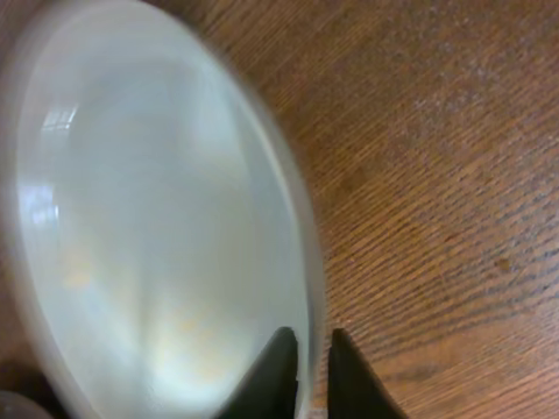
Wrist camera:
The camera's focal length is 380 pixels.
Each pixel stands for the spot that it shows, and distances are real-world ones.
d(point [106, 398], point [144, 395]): 2.8cm
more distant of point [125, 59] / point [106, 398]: Point [106, 398]
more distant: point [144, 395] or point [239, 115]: Point [144, 395]
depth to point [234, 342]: 19.1cm
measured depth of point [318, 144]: 17.1cm
